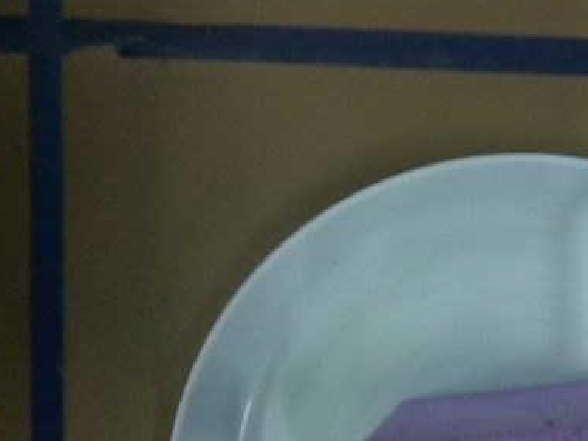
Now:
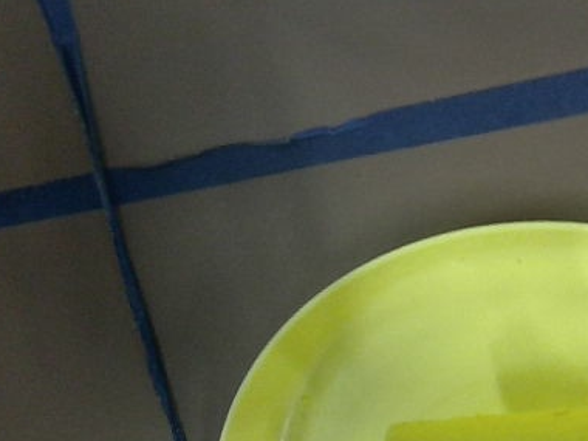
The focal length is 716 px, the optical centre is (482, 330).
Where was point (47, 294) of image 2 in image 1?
out of view
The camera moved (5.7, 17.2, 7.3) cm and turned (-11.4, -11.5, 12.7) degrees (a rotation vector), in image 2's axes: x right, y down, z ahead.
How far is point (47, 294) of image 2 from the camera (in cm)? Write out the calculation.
Match in image 1: out of view, so can't triangulate
Estimated depth ≈ 22.0 cm
